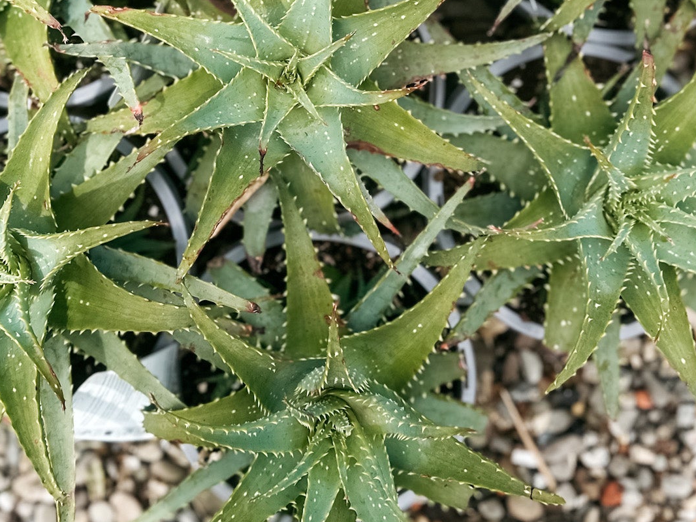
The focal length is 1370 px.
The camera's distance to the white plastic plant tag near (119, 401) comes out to 73.0 centimetres.
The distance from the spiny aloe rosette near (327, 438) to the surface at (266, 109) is 15.7 centimetres.
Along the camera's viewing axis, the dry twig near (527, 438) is 89.0 centimetres out.
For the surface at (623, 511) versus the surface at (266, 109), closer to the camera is the surface at (266, 109).
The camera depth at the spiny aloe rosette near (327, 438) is 63.2 centimetres.
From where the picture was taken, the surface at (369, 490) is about 61.7 centimetres away.
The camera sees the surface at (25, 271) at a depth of 63.5 centimetres.
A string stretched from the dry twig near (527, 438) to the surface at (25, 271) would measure 40.9 centimetres.
